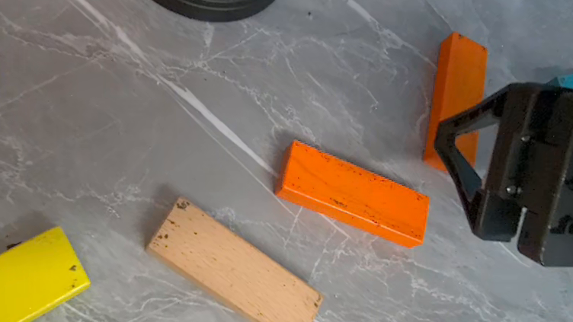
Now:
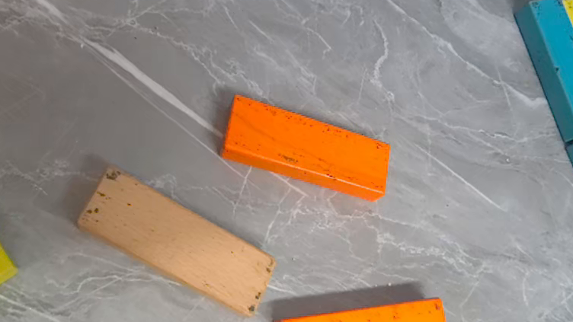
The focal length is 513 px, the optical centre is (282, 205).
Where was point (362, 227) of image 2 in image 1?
[398, 272]
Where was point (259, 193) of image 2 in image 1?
[308, 232]
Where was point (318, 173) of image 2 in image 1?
[364, 218]
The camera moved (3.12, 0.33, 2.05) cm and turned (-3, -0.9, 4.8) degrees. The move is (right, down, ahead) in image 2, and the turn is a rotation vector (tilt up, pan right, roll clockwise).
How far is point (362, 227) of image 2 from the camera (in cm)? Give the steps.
Same point in image 1: (398, 272)
Lens distortion: small
With the camera's turn undone = (398, 272) rotated by (3, 0.9, -4.8) degrees = (410, 235)
Disparity in x = 410 - 362 = 48 px
Pixels from centre = 410 - 282 = 128 px
Depth = (focal length * move right - pixels from centre * move ahead) / disparity = (513 * 3.12 - 128 * 2.05) / 48 = (1600.56 - 262.4) / 48 = 1338.16 / 48 = 27.9 cm
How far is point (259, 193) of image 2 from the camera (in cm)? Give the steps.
Same point in image 1: (308, 232)
Lens distortion: small
With the camera's turn undone = (308, 232) rotated by (3, 0.9, -4.8) degrees = (317, 203)
Disparity in x = 317 - 259 = 58 px
Pixels from centre = 317 - 282 = 35 px
Depth = (focal length * move right - pixels from centre * move ahead) / disparity = (513 * 3.12 - 35 * 2.05) / 58 = (1600.56 - 71.75) / 58 = 1528.81 / 58 = 26.4 cm
